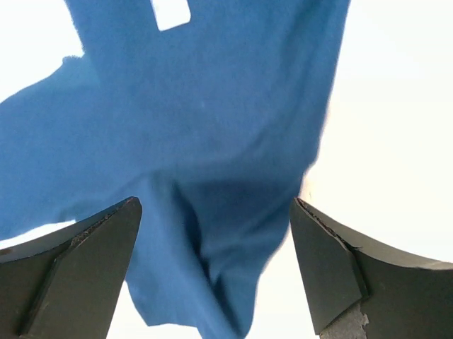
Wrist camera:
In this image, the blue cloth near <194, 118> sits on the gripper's left.
